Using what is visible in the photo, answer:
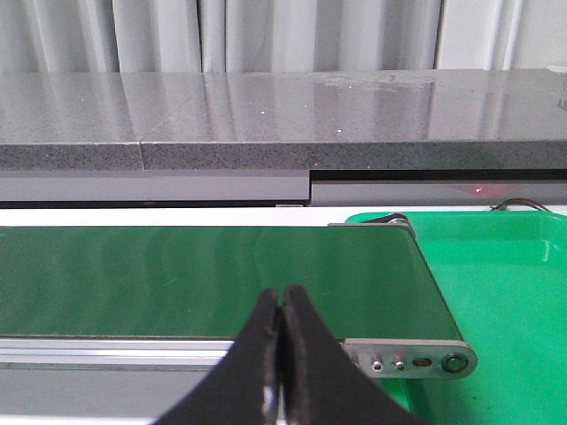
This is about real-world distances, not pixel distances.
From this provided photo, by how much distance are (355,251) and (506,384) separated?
0.145m

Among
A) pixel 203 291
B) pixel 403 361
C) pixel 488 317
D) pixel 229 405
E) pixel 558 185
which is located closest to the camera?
pixel 229 405

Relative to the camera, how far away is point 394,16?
1067 millimetres

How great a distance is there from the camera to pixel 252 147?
55.3 cm

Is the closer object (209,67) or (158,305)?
(158,305)

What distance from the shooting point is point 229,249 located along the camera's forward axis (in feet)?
1.232

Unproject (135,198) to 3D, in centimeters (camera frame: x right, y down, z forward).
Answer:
(-19.9, -0.5, 59.8)

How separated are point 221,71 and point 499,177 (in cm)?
75.1

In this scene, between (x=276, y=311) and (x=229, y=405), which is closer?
(x=229, y=405)

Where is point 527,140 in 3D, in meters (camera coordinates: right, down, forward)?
(0.306, -0.077, 0.545)

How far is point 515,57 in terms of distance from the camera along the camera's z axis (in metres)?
1.075

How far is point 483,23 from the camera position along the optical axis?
3.434ft

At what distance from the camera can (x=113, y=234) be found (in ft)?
1.317

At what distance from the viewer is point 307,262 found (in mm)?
355

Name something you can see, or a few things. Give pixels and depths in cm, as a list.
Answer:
- green tray (505, 283): 43.4 cm

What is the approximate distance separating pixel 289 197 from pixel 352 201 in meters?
0.086

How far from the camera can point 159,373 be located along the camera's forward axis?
0.978 feet

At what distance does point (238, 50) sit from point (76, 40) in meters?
0.415
